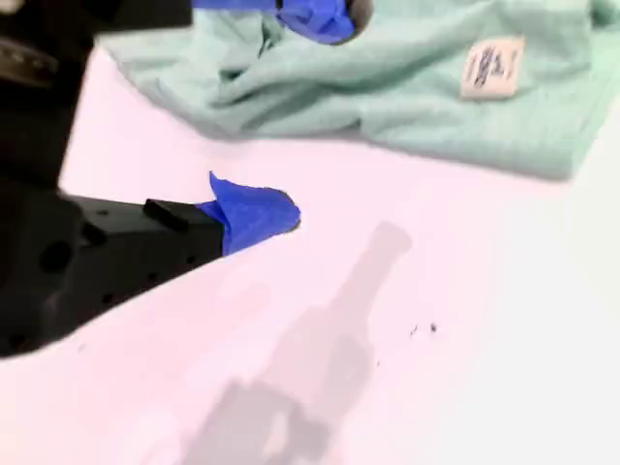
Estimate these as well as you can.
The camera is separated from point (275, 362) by 14.7 centimeters.
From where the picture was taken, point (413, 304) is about 13.8 centimeters away.
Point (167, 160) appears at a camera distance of 23.0 centimeters.
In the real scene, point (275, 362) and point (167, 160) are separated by 14.6 centimeters, point to point.
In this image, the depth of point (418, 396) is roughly 12.3 centimeters.
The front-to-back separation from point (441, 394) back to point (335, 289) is 3.0 centimeters.
